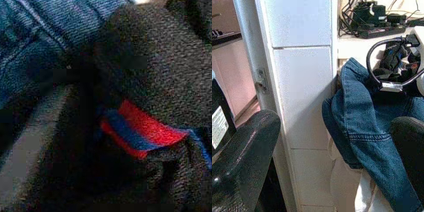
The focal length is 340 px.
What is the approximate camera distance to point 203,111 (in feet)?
0.243

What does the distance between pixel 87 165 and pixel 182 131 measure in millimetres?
29

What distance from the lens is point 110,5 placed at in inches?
3.86

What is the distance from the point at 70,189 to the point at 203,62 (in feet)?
0.138

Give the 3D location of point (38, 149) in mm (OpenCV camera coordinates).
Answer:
(-13, 8, 69)

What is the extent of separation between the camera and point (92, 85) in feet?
0.308

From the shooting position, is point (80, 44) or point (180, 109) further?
point (80, 44)

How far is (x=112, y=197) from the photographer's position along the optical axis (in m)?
0.086

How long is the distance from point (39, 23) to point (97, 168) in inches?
1.77

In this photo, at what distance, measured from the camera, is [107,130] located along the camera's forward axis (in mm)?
91

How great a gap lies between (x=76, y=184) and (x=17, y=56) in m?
0.042

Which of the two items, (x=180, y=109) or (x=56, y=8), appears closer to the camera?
(x=180, y=109)

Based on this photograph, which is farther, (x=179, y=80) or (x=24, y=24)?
(x=24, y=24)

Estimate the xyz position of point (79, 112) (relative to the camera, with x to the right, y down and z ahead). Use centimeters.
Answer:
(-0.6, 0.1, 8.6)

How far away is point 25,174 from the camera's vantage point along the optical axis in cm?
6.4

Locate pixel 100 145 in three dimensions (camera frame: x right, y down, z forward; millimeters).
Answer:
(-1, 11, 95)

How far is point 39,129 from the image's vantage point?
0.243 feet

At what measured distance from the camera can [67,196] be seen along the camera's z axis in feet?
0.266

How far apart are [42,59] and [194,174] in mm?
55

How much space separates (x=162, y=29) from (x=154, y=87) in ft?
0.040

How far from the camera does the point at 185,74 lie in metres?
0.070
